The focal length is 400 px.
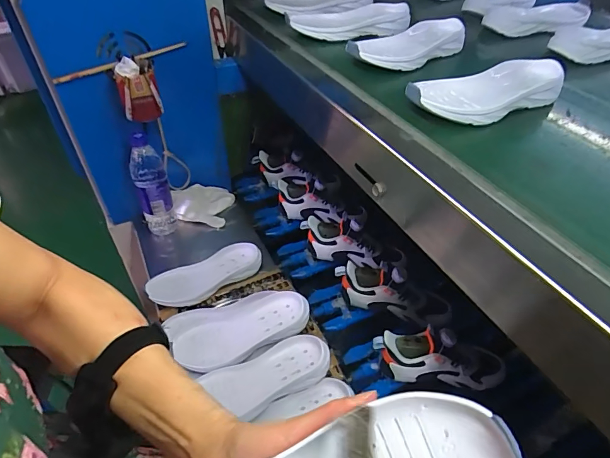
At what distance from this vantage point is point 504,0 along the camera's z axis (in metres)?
0.745

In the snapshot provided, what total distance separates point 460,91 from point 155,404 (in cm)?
48.5

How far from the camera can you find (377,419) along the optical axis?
25.3 cm

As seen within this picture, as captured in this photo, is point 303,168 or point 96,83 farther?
point 303,168

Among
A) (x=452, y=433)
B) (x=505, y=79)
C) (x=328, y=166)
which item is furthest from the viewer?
(x=328, y=166)

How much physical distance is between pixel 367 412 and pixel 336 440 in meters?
0.027

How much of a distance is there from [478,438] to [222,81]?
76.4 centimetres

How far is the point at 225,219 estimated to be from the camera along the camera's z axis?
35.03 inches

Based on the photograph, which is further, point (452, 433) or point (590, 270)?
point (590, 270)

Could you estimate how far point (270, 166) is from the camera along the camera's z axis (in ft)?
3.325

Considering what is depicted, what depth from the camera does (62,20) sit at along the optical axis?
891 mm

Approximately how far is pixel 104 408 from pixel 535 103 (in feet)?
1.853

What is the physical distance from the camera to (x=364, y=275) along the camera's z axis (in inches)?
28.39

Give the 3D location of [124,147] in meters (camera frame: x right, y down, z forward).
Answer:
(-0.336, -0.152, 0.746)

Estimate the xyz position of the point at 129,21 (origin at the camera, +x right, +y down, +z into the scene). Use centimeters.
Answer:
(-37.3, -44.2, 85.1)

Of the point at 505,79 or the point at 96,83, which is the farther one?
the point at 96,83

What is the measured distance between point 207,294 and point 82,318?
40.8 cm

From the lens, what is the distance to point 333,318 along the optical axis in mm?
750

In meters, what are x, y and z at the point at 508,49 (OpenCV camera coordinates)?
(0.355, -0.313, 0.699)

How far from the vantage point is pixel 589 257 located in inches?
12.36

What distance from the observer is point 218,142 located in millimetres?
919

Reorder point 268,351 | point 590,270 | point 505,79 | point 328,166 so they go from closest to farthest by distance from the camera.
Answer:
point 590,270, point 505,79, point 268,351, point 328,166

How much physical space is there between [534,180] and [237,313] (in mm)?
476
